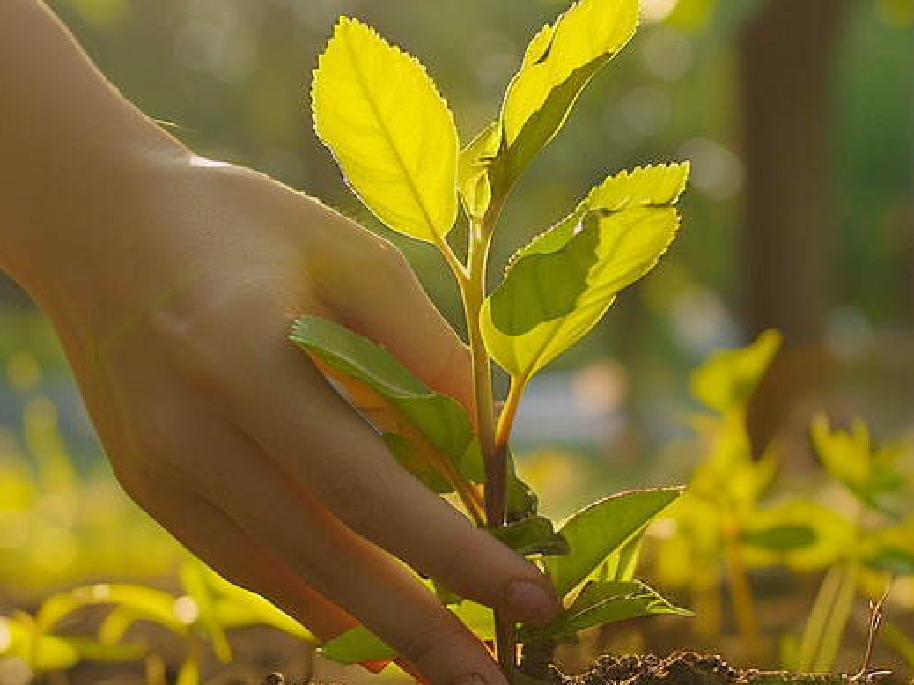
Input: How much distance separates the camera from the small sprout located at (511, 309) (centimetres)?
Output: 49.4 cm
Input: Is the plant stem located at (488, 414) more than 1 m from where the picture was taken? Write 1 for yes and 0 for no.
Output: 0
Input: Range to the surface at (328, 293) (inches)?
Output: 20.3 in
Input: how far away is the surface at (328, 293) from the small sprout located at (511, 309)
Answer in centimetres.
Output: 5.4 cm
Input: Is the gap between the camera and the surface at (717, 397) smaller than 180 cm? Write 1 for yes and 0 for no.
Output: 1
